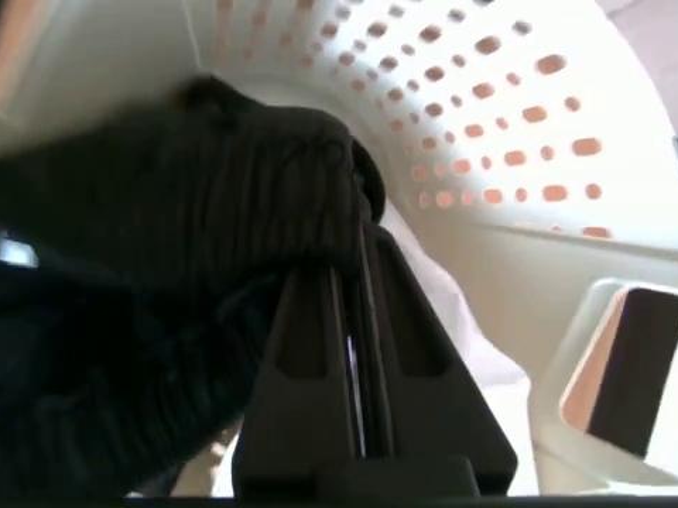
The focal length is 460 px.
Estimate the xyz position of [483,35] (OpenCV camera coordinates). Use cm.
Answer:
(11.2, -17.1, 36.8)

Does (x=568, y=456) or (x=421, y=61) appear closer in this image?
(x=568, y=456)

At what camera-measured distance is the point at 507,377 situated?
0.309m

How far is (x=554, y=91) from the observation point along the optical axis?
1.217 ft

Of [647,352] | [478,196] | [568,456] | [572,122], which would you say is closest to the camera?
[568,456]

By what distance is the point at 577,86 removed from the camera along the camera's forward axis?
0.356 meters

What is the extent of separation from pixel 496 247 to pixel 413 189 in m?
0.132

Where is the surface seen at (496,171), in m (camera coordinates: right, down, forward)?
(0.151, -0.080, 0.458)

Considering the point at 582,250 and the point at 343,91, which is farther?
the point at 343,91

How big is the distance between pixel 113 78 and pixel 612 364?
0.863m

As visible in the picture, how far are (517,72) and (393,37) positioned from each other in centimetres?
11.0

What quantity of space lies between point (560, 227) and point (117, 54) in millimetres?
368

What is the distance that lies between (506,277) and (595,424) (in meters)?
0.530

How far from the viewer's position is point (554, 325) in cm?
38.4

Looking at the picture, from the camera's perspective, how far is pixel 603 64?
0.333 metres

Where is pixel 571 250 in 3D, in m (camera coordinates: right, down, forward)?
(0.193, -0.003, 0.400)

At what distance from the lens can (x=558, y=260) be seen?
0.407 metres

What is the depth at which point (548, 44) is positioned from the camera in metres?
0.346

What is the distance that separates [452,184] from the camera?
507 mm

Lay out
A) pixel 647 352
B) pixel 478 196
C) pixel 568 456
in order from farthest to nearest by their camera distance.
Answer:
pixel 647 352, pixel 478 196, pixel 568 456

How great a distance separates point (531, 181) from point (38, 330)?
0.400 m

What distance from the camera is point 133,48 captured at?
0.289m

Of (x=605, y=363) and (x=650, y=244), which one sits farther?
(x=605, y=363)
